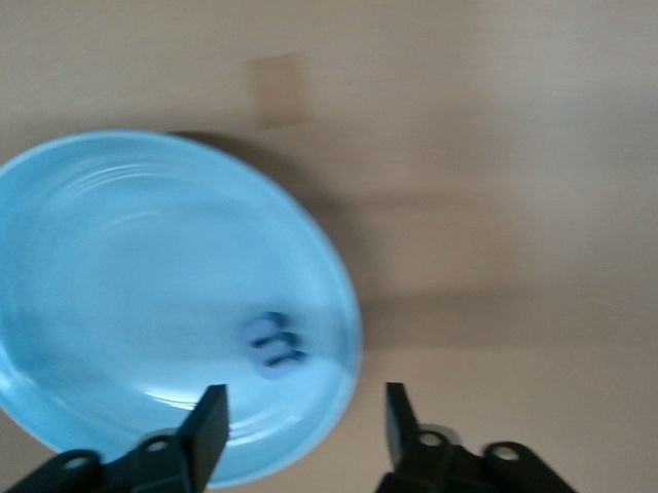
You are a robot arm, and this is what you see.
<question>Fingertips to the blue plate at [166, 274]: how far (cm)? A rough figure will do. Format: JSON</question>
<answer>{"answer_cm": 10}</answer>
